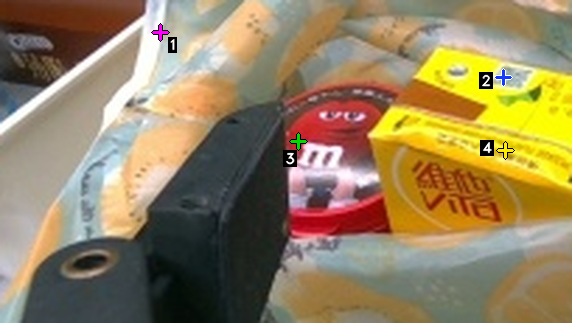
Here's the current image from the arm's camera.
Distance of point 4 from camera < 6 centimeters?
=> no
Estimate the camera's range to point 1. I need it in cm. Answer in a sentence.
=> Relative to the camera, point 1 sits at a depth of 26.1 centimeters.
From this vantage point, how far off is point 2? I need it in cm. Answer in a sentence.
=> The estimated depth of point 2 from the camera is 14.9 centimeters.
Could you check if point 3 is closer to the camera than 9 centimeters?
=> no
